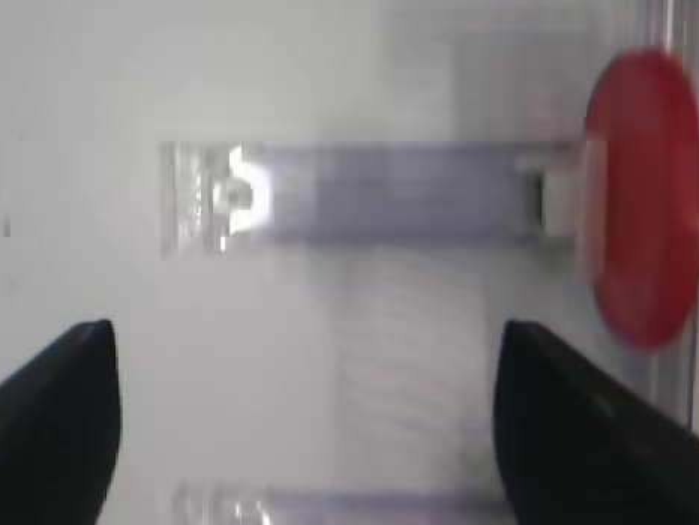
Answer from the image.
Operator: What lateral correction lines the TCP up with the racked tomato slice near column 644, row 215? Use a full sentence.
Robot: Centering the tool tip on the racked tomato slice near column 644, row 215 calls for a sideways translation of 0.092 meters right.
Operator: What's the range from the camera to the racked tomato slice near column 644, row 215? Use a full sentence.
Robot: The racked tomato slice near column 644, row 215 has a depth from the camera of 0.198 meters.
